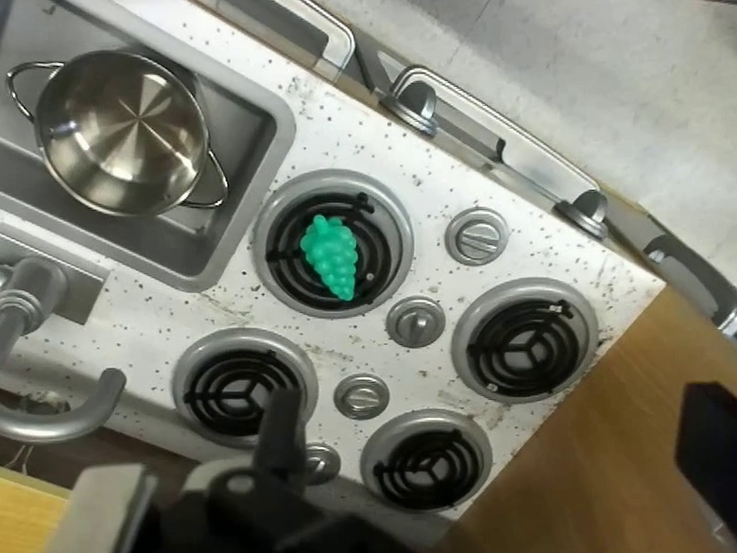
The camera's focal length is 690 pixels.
<question>What is the direct line distance between the stove near (348, 345) and the silver pot near (122, 131) in cm? Just the number.</question>
<answer>25.8</answer>
<question>Looking at the picture, what's the actual width of the silver pot in cm? Just the number.</question>
<answer>12.7</answer>
<question>What's the depth of the stove in this frame in cm? Just the number.</question>
<answer>62.4</answer>
<question>distance camera the silver pot
I need it in cm. Just the number.</question>
<answer>55.9</answer>
